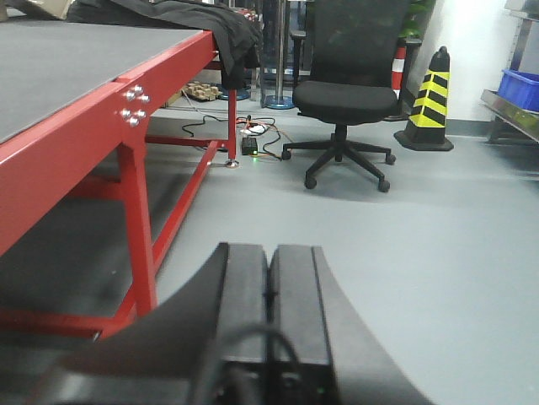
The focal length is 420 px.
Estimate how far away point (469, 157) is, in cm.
257.8
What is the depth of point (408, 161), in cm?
250.3
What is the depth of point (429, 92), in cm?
259.4
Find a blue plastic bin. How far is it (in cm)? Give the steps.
Location: (519, 86)
Endpoints: (517, 106), (523, 72)
Span in the image = sqrt((523 - 517)**2 + (106 - 72)**2) = 35 px
Physical span ~ 20.1 cm
Depth = focal length * physical span / span in the image = 420 * 20.1 / 35 = 241.2 cm
